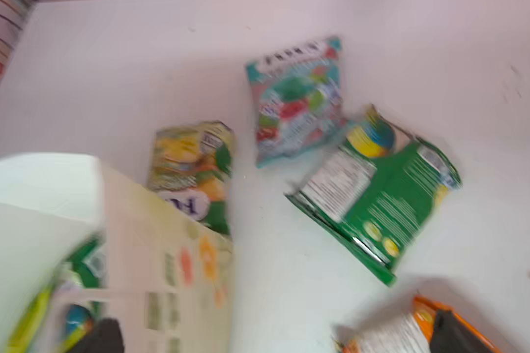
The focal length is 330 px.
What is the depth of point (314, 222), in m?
0.39
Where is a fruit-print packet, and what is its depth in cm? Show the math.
Position in the image: (295, 76)
Edges: (292, 48), (303, 150)
Span in the image = sqrt((303 - 292)**2 + (150 - 48)**2) = 103 px
Real span ~ 13.5 cm
Depth = focal length * real span / span in the image = 330 * 13.5 / 103 = 43.3 cm
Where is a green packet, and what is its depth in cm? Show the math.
Position in the image: (374, 193)
Edges: (338, 240), (425, 141)
Span in the image = sqrt((425 - 338)**2 + (240 - 141)**2) = 132 px
Real span ~ 14.3 cm
Depth = focal length * real span / span in the image = 330 * 14.3 / 132 = 35.8 cm
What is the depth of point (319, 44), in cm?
44.0
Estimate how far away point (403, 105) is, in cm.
42.2
